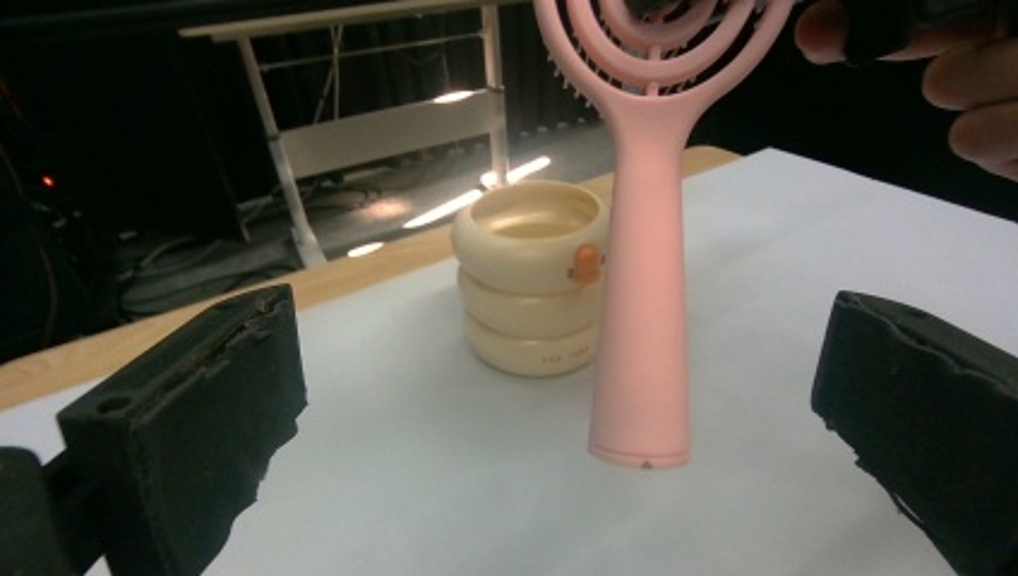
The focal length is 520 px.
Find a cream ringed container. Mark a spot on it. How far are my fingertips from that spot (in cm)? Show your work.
Where the fingertips would meet: pixel (553, 322), depth: about 11.4 cm
Cream ringed container: pixel (534, 274), depth: about 28.3 cm
Ahead = object depth - fingertip depth = 28.3 - 11.4 = 16.9 cm
Right of the fingertips: about 0.4 cm
Down from the fingertips: about -1.5 cm
Total distance = sqrt(ahead^2 + right^2 + down^2) = sqrt(16.9^2 + 0.4^2 + (-1.5)^2) = 17.0 cm
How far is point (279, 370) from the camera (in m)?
0.083
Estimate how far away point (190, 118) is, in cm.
139.9
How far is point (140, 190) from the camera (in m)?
1.639
